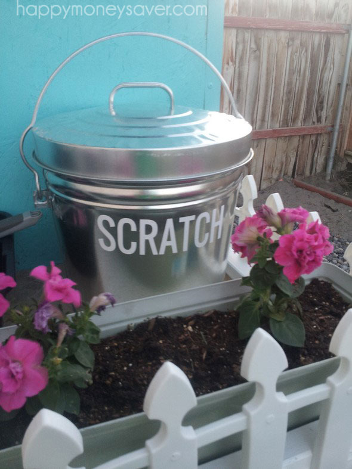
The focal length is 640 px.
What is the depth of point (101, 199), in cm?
89.5
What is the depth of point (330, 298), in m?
0.94
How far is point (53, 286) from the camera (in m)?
0.70
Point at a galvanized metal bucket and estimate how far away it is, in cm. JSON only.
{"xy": [142, 189], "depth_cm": 88.0}
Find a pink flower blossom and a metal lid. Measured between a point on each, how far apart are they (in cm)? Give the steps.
Pink flower blossom: pixel (302, 250), depth: about 75.9 cm
Metal lid: pixel (142, 143), depth: about 87.3 cm
Offset across the image: about 24.1 cm
Depth offset = 87.3 - 75.9 = 11.4 cm
Distance = sqrt(offset across the image^2 + depth offset^2) = sqrt(24.1^2 + 11.4^2) = 26.7 cm
